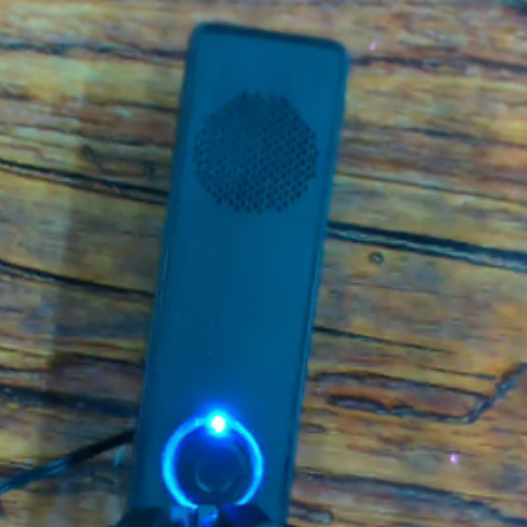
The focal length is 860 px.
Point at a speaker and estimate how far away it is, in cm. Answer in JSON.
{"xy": [262, 98], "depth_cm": 31.0}
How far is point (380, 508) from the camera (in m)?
0.37
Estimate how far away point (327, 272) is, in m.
0.37
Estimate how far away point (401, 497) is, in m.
0.37
